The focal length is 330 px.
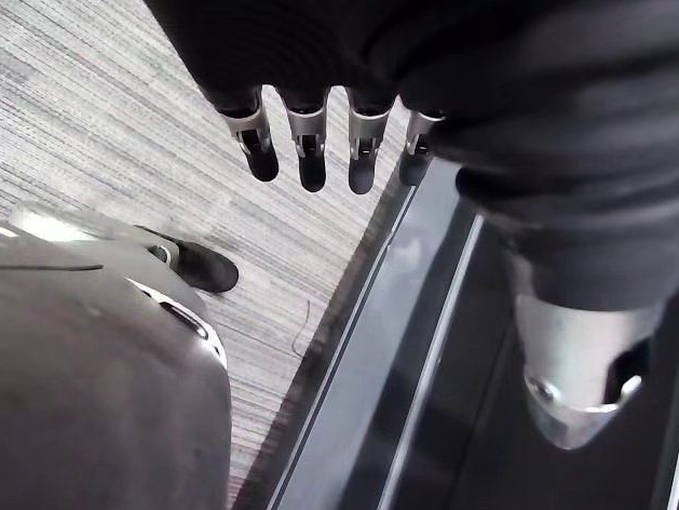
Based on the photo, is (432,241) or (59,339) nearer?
(59,339)

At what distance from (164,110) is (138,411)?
0.582 metres

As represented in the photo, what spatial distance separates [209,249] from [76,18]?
397 mm

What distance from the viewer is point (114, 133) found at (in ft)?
1.737

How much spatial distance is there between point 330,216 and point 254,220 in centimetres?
15.6

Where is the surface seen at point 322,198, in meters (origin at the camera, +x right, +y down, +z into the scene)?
(-0.034, -0.115, 0.675)

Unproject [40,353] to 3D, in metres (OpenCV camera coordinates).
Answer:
(-0.084, 0.028, 0.094)

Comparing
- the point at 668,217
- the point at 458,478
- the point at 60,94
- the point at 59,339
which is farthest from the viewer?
the point at 458,478

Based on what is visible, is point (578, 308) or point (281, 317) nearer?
point (578, 308)

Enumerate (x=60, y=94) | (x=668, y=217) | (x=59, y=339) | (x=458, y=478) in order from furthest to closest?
(x=458, y=478)
(x=60, y=94)
(x=59, y=339)
(x=668, y=217)

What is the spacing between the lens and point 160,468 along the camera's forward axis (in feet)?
0.334

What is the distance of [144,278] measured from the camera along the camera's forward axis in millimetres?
215

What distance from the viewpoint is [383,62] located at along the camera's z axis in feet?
0.211

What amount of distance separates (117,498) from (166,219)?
53.1 cm

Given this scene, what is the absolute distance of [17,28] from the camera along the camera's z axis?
0.487m

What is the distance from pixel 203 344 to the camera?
0.186 m

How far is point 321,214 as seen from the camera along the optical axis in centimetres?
67.1

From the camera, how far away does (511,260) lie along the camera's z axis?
3.14 inches

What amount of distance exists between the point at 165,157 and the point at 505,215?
601 mm

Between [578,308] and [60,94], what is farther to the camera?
[60,94]

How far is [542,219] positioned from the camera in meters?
0.065

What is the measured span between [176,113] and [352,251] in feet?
1.304

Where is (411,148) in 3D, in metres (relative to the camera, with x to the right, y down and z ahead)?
(0.030, -0.044, 0.138)
